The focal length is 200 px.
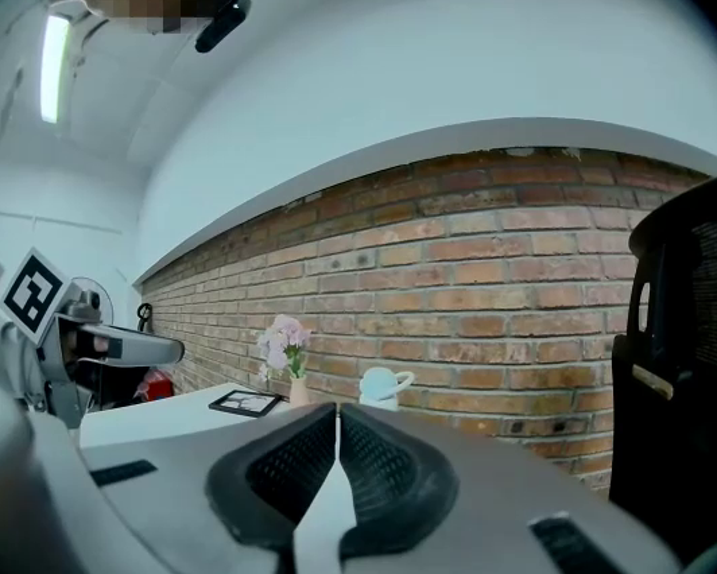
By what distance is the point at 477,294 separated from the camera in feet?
1.365

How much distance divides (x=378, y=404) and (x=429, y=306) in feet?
0.792

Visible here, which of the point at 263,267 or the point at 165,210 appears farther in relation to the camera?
the point at 165,210

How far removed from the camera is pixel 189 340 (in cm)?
96.9

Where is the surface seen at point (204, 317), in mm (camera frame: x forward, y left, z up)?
(889, 802, -152)

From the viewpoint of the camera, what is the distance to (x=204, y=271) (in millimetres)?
928

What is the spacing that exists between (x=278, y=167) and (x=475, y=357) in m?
0.705

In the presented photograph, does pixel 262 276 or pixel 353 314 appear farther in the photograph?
pixel 262 276

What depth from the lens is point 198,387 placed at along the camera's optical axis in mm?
892

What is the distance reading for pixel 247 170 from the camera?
59.2 centimetres

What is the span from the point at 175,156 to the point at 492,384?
7.710ft

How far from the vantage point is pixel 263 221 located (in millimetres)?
733

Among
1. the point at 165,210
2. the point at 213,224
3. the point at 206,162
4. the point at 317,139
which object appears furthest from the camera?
the point at 165,210

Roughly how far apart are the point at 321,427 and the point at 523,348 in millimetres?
464

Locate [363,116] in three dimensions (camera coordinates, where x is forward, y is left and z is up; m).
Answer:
(0.416, -0.018, 0.411)

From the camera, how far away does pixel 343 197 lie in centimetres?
58.3

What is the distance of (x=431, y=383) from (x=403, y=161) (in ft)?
1.747

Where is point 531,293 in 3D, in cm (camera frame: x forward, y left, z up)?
(36.7, -36.8, -0.9)

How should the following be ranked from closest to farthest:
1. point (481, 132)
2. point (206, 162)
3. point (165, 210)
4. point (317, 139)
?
point (481, 132) → point (317, 139) → point (206, 162) → point (165, 210)

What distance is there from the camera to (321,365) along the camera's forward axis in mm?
562

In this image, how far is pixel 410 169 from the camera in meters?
0.503

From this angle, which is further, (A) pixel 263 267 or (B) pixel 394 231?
(A) pixel 263 267

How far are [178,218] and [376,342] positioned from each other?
1228mm
